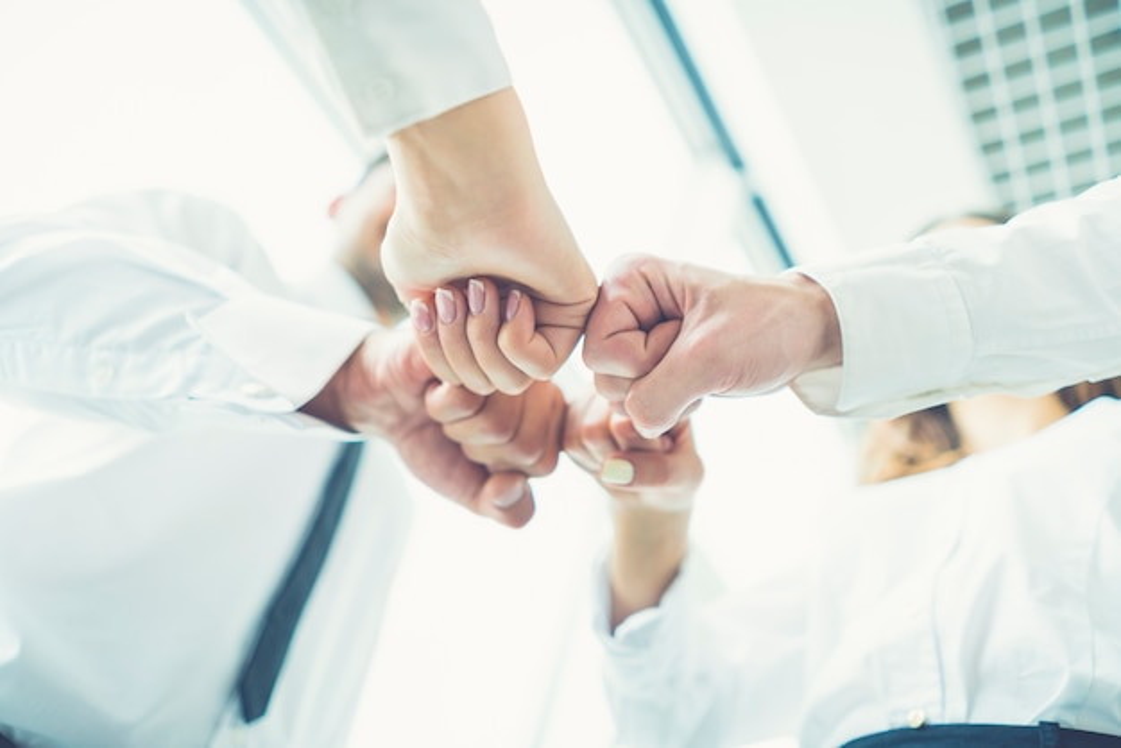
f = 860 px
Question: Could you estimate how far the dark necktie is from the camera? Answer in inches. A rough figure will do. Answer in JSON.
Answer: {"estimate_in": 28}

